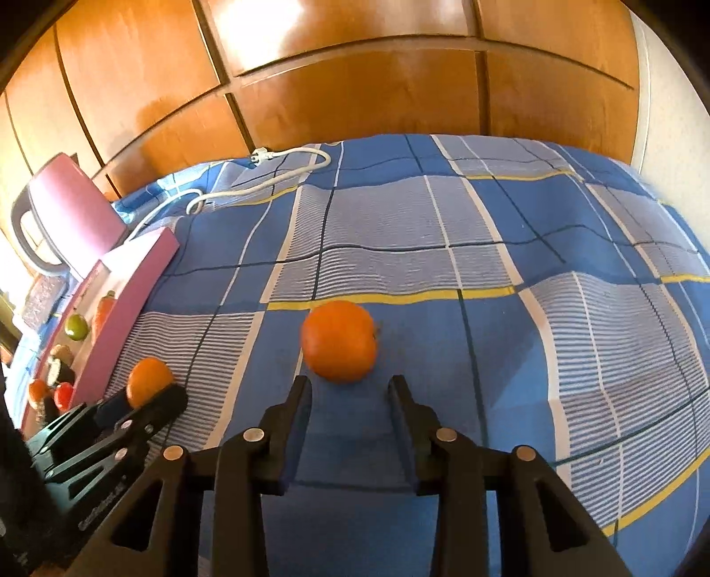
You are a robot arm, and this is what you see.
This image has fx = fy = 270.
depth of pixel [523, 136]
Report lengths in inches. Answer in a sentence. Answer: The distance from the camera to pixel [523, 136] is 12.5 in.
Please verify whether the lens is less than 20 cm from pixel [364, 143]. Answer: no
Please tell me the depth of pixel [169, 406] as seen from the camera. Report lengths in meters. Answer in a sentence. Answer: Pixel [169, 406] is at a depth of 0.128 m.
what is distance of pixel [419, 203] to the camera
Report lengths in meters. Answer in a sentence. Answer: From where the picture was taken, pixel [419, 203] is about 0.220 m away.
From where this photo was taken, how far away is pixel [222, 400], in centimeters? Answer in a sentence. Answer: In camera coordinates, pixel [222, 400] has a depth of 14.0 cm.
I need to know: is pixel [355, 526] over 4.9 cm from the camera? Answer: yes
